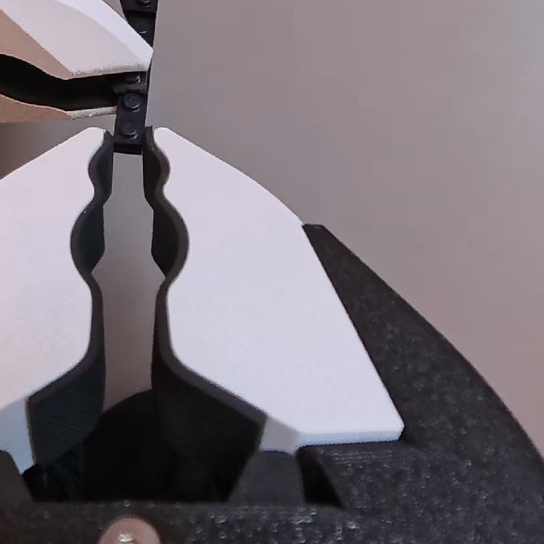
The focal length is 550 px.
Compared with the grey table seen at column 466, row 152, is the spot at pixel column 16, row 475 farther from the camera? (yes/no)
no
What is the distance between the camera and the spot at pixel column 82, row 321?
about 3.0 in
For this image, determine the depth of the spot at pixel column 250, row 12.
about 8.6 in
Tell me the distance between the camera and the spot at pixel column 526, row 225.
about 8.1 in
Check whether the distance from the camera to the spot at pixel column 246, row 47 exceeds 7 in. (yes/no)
yes
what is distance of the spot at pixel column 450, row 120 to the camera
about 8.2 in
